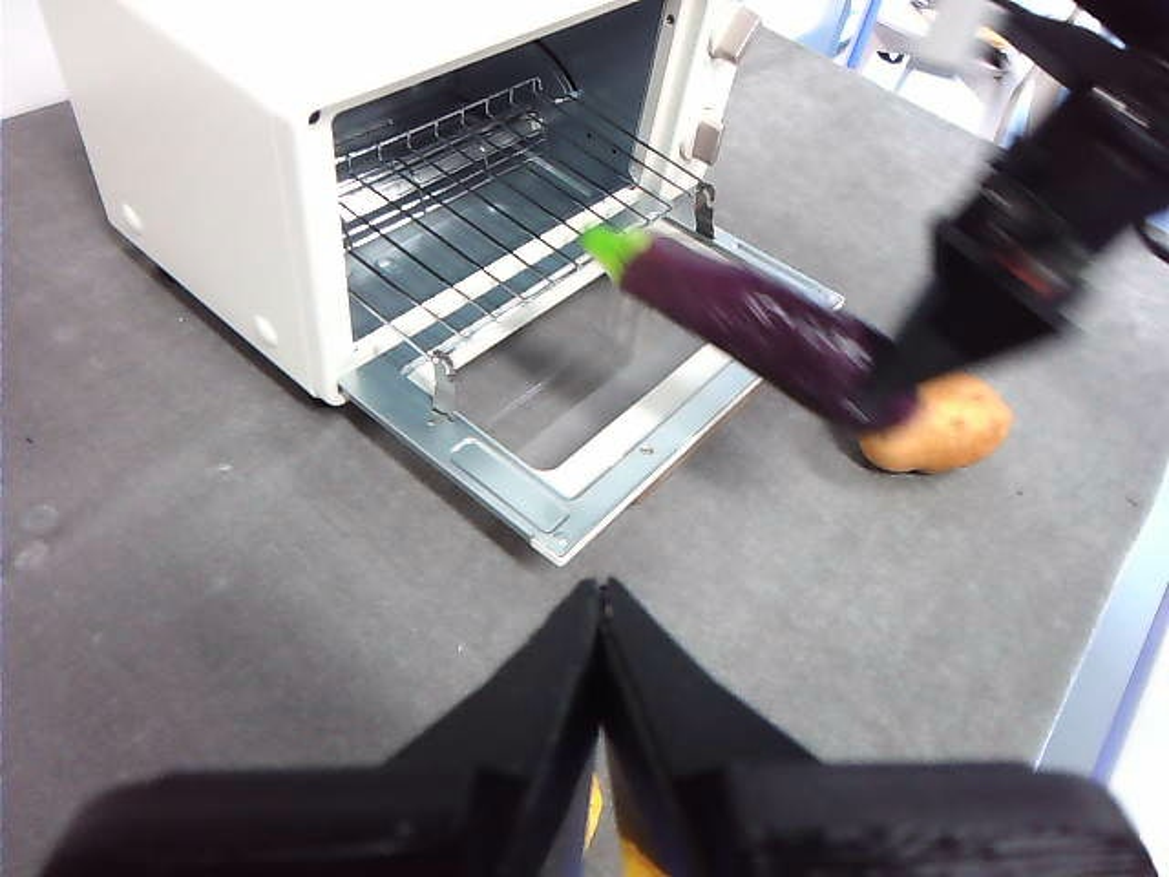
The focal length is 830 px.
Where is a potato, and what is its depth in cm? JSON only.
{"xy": [936, 422], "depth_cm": 48.7}
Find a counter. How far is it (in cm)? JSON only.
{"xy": [218, 583], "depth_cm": 40.5}
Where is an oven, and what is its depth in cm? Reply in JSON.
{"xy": [368, 165], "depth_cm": 57.8}
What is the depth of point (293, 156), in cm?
33.4
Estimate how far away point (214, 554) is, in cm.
41.5
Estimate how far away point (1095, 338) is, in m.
0.648
